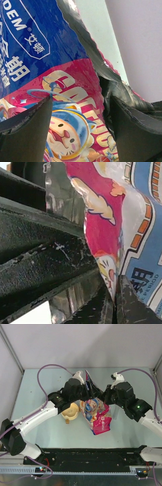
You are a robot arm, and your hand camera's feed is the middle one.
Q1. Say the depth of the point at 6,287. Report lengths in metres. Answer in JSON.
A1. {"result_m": 0.134}

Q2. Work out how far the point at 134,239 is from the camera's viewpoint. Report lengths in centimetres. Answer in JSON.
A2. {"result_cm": 13.9}

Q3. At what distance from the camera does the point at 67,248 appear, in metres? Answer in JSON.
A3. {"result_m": 0.133}

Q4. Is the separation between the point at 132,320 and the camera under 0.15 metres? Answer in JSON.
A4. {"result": true}

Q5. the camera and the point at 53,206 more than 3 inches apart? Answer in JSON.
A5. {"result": true}

